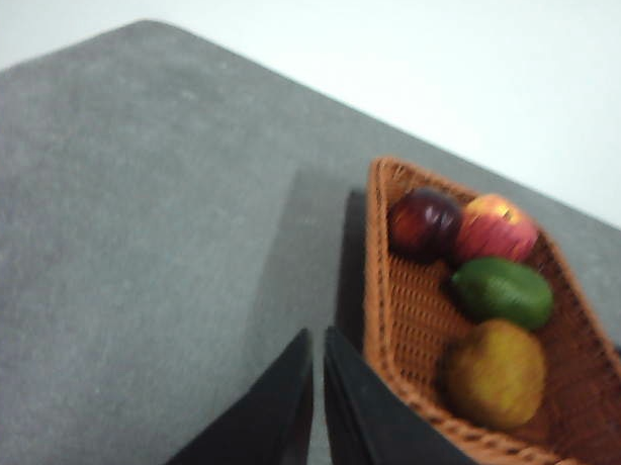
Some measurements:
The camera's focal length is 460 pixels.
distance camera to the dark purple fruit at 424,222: 37.5 cm.
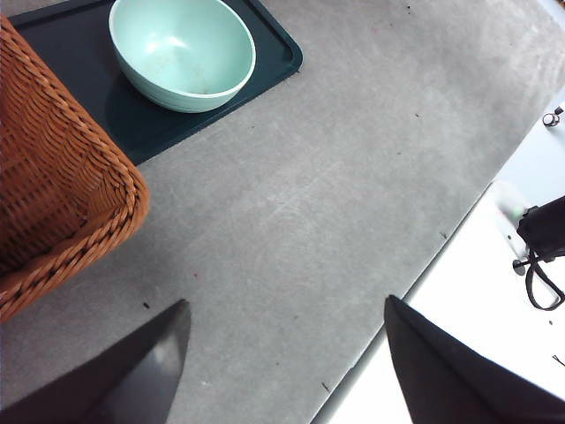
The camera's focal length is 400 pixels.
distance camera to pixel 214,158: 37.2 cm.
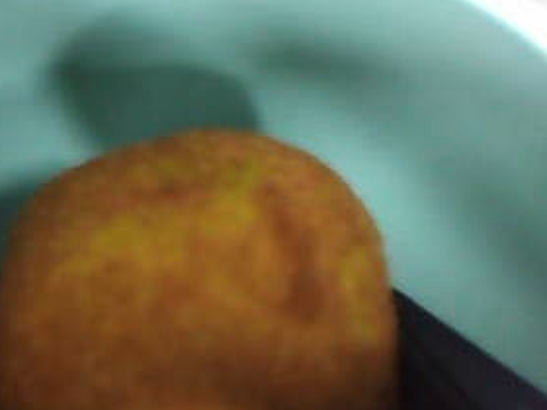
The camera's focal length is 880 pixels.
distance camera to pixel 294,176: 10.3 cm.
